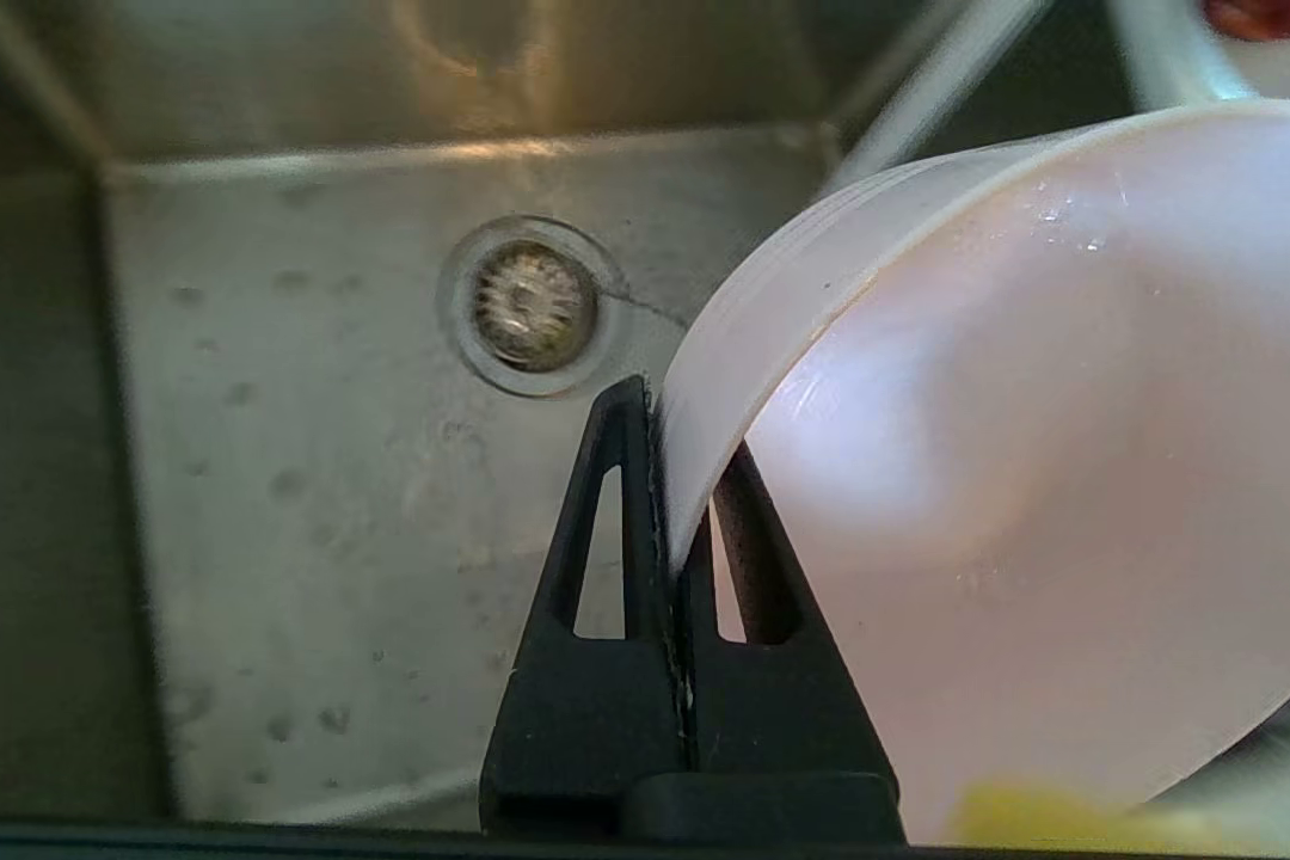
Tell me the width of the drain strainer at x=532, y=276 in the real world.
around 11.4 cm
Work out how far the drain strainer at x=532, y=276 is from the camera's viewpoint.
around 49.2 cm
